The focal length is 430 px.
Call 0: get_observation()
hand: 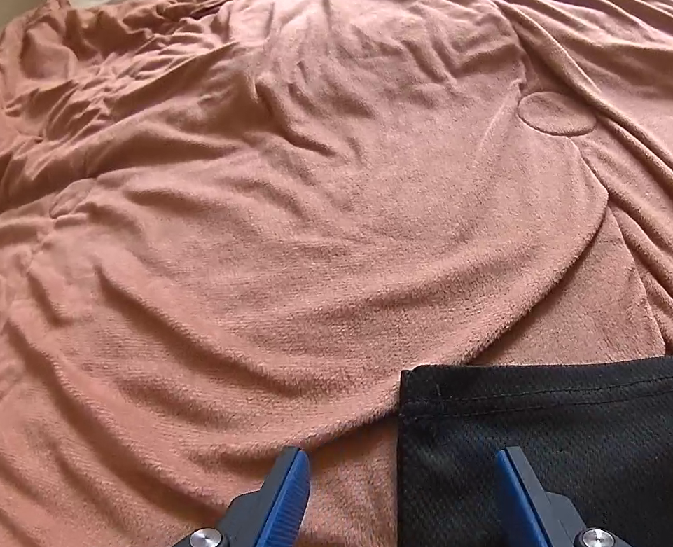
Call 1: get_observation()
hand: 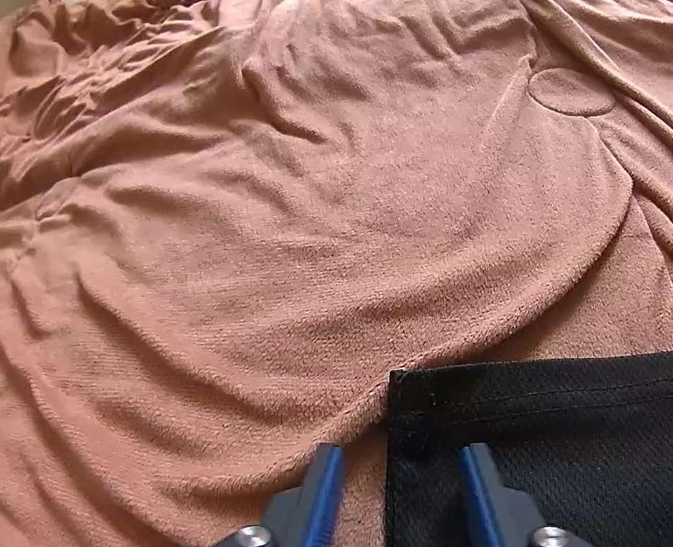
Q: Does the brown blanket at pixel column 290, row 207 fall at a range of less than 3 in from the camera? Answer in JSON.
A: {"answer": false}
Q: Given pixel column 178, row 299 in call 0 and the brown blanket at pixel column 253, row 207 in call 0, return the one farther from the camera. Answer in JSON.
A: {"answer": "brown blanket at pixel column 253, row 207 in call 0"}
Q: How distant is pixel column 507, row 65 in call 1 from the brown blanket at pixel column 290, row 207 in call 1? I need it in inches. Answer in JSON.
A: {"answer_in": 6.3}
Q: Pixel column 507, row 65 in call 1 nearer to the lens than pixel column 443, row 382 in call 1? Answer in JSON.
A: {"answer": false}
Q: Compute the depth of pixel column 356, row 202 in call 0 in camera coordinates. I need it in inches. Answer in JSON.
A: {"answer_in": 8.5}
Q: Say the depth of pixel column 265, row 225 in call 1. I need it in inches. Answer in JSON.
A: {"answer_in": 7.6}
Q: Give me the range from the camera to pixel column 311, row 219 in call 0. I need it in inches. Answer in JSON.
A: {"answer_in": 8.4}
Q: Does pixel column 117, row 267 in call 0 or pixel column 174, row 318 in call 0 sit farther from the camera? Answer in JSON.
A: {"answer": "pixel column 117, row 267 in call 0"}
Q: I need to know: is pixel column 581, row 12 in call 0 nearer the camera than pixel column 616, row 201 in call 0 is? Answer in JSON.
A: {"answer": false}
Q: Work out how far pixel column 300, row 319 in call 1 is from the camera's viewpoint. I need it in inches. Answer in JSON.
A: {"answer_in": 6.0}
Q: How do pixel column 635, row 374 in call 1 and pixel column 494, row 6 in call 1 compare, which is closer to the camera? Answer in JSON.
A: {"answer": "pixel column 635, row 374 in call 1"}
